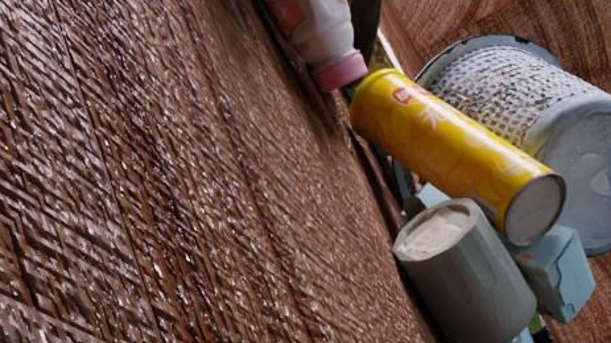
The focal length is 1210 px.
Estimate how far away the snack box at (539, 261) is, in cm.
107.4
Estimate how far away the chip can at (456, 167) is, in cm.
105.3
